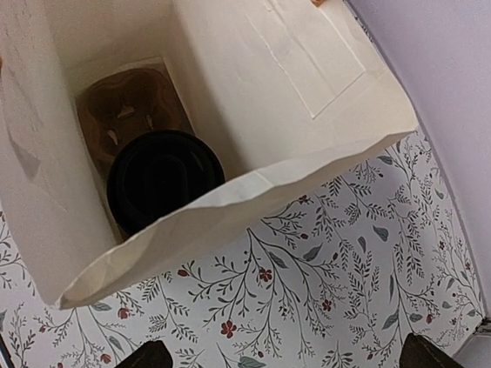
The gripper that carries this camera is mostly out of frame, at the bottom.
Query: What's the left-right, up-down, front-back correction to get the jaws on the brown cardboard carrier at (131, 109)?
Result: left: 6.7 inches / up: 2.4 inches / forward: 10.0 inches
